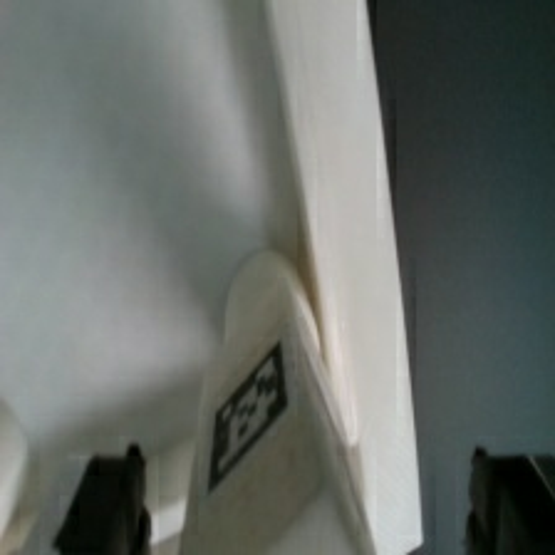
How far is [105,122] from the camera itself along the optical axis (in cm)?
13.7

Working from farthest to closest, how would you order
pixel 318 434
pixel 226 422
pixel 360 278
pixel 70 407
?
pixel 70 407 > pixel 360 278 > pixel 226 422 > pixel 318 434

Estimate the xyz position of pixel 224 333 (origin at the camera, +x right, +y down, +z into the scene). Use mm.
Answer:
(-23, 13, 154)

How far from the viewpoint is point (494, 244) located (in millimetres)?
164

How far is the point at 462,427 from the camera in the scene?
17.7 centimetres

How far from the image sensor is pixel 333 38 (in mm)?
117

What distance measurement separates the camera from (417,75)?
0.491ft

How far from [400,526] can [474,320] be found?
0.061 metres

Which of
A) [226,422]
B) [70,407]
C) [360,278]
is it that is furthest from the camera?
[70,407]

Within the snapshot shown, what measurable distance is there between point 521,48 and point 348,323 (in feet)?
0.308

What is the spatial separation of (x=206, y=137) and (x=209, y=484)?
7.8 centimetres

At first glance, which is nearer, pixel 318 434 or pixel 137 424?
pixel 318 434

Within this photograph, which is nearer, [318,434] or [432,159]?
[318,434]

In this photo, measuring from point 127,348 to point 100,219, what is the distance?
2.9cm

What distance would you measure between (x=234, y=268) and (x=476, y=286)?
10.3 cm

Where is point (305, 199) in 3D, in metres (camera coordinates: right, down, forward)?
(0.008, -0.013, 0.124)

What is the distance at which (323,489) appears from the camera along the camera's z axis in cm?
6.4

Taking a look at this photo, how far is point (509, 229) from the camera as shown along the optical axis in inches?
6.46

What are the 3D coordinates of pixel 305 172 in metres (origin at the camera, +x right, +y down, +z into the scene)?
(0.008, -0.018, 0.122)

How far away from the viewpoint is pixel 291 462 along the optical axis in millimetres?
72

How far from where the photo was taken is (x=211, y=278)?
150 mm

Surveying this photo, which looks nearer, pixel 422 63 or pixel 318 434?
pixel 318 434

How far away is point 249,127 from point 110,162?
0.050 meters
